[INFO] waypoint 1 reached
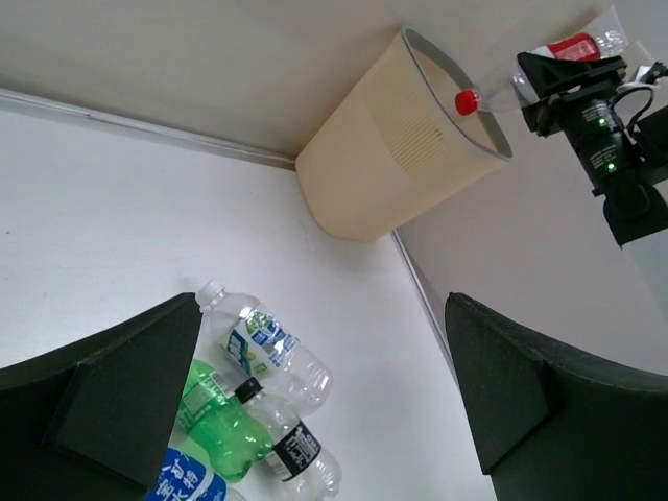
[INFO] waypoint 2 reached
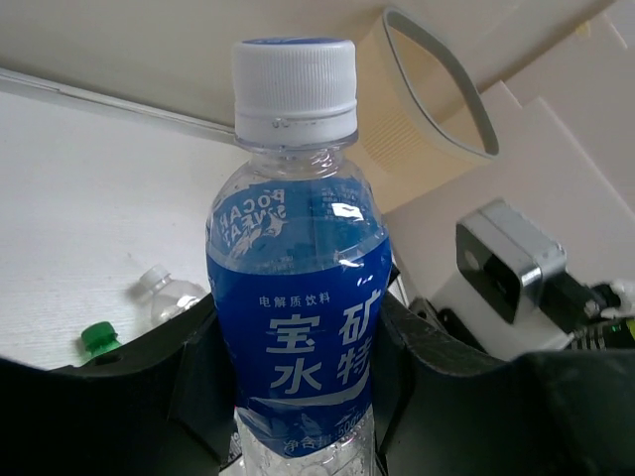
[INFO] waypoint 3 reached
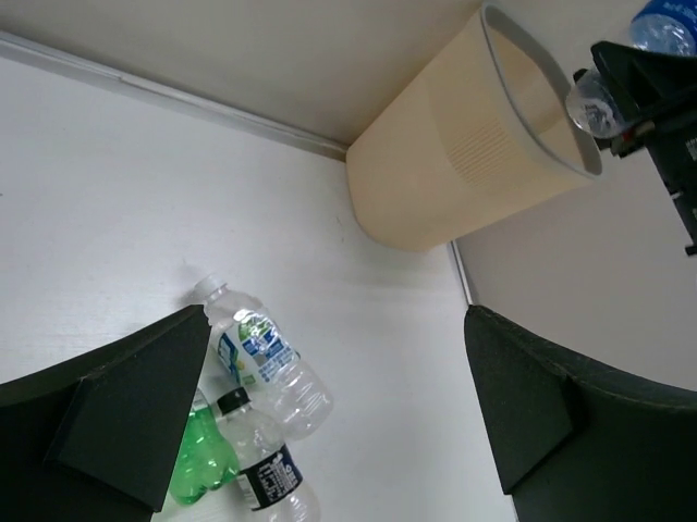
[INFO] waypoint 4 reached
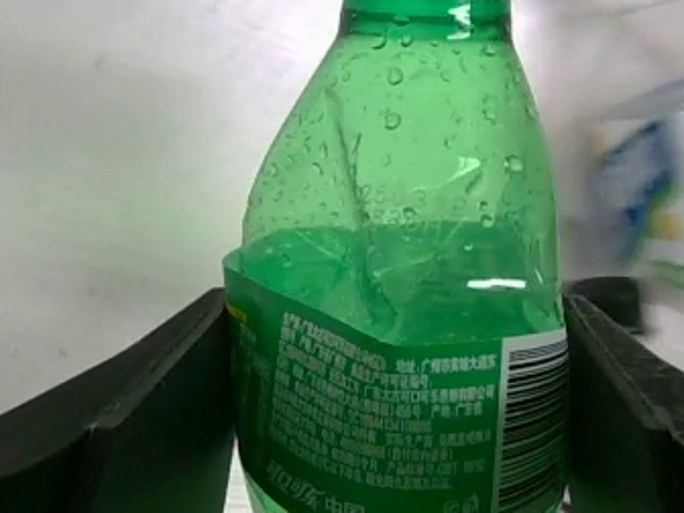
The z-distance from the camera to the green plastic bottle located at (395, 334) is 11 centimeters.
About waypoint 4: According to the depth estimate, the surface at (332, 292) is 11 centimeters from the camera.
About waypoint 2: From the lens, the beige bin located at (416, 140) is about 51 centimeters away.
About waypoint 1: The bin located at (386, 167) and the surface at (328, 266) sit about 19 centimeters from each other.
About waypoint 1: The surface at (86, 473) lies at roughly 8 centimeters from the camera.
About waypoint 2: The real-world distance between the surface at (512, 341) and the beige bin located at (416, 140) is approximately 37 centimeters.
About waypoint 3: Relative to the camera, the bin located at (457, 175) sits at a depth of 55 centimeters.
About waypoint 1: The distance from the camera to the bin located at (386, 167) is 63 centimeters.
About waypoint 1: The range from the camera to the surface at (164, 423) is 12 centimeters.
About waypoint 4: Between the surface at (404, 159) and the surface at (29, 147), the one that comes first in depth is the surface at (404, 159).
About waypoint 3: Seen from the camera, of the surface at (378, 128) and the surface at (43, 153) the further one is the surface at (378, 128).
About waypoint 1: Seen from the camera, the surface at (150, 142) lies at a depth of 58 centimeters.
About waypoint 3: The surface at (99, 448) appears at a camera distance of 9 centimeters.
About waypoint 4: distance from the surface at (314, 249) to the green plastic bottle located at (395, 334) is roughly 2 centimeters
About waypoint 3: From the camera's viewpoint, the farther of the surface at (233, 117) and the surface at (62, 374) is the surface at (233, 117).
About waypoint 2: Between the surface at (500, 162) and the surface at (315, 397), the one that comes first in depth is the surface at (315, 397).
